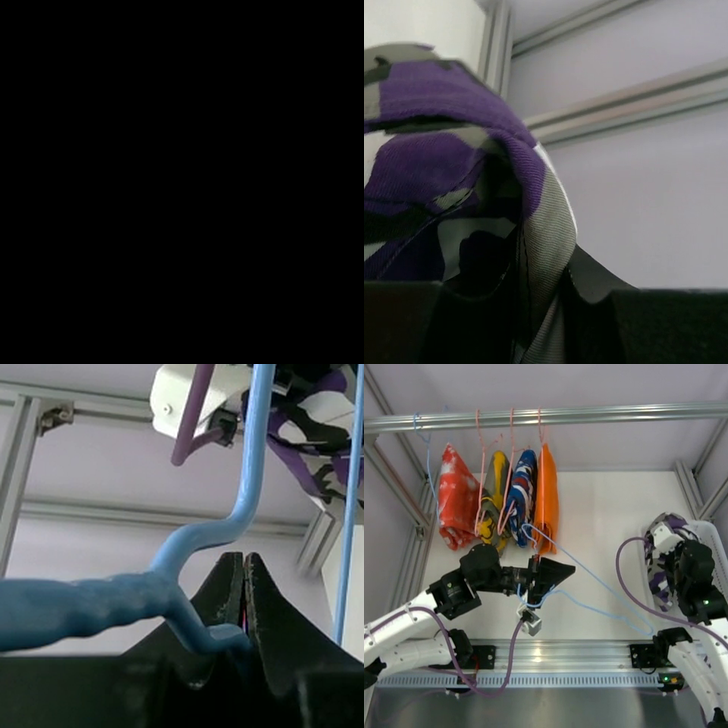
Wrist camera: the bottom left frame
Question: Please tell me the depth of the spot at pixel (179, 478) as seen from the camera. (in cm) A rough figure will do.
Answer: 94 cm.

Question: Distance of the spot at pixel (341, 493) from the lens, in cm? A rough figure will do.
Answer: 48 cm.

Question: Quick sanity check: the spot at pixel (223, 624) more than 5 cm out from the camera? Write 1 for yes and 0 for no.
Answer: 1

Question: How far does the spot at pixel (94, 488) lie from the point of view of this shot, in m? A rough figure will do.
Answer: 0.97 m.

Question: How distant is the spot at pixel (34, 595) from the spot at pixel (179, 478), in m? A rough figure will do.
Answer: 0.88 m.

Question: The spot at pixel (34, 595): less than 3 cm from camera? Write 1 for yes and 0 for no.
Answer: 0

